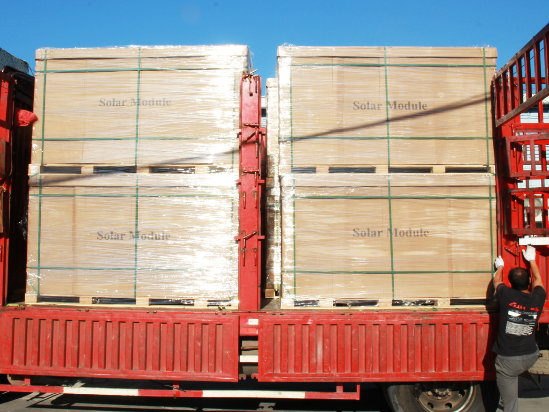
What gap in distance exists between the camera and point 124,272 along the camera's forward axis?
13.5 feet

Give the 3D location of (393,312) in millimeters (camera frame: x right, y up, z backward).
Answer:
(1154, -1030, -4126)

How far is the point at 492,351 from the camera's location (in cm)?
412

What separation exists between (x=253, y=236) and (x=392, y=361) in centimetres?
177

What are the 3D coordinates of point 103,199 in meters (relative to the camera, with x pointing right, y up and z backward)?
(-1.73, 0.06, -4.12)

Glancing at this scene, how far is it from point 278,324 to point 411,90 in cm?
271

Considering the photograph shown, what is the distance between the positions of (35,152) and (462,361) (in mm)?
4752

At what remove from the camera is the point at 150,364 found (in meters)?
3.97

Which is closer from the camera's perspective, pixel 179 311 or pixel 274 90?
pixel 179 311

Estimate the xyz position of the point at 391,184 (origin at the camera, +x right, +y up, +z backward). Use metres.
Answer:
(1.14, 0.22, -4.19)

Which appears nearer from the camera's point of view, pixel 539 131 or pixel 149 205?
pixel 149 205

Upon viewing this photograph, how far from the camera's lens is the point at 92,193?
4.12 metres

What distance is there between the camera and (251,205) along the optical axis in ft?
13.4

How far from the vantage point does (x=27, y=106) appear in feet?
16.3

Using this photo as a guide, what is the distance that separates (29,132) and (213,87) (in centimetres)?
266

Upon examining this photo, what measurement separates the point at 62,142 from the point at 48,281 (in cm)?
144

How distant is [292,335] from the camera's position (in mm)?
3975

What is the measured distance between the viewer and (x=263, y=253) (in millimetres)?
4915

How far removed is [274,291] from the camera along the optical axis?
4840 mm

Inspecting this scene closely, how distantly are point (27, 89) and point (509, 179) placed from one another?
5.45 metres
